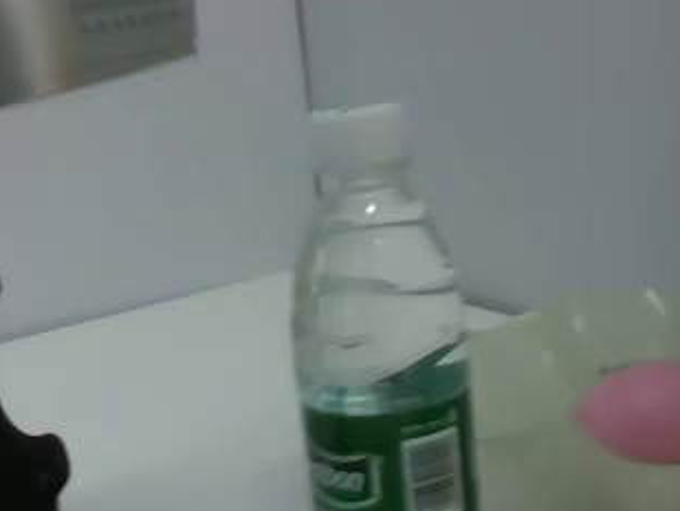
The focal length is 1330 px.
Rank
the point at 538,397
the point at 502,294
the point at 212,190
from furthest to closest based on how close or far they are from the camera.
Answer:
the point at 212,190 > the point at 502,294 > the point at 538,397

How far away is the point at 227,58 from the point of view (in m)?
0.944

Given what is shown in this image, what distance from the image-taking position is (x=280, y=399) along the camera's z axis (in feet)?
2.361

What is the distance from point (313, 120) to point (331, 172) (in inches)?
0.71

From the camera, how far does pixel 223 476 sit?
618mm

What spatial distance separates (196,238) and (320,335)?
1.741 feet

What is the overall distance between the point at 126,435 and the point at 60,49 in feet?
1.281

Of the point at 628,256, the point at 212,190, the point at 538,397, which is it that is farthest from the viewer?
the point at 212,190

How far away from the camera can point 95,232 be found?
92.2 cm

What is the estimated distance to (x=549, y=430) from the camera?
0.465m

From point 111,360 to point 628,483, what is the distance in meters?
0.447

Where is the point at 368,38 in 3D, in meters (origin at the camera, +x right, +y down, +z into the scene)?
(0.018, -0.142, 0.891)

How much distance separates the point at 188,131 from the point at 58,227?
11.5 cm

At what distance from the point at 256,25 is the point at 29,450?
0.602 metres

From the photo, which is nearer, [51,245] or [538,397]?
[538,397]

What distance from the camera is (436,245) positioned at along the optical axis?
45.0 cm

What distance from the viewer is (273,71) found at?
37.92 inches

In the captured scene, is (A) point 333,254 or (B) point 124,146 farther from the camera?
(B) point 124,146

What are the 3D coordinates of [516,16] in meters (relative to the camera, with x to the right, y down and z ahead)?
(0.097, -0.131, 0.760)

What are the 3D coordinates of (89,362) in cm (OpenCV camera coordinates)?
(-15.9, 6.7, 83.4)

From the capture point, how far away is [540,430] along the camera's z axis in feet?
1.533

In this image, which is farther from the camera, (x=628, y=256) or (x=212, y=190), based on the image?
(x=212, y=190)

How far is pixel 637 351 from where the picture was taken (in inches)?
24.29
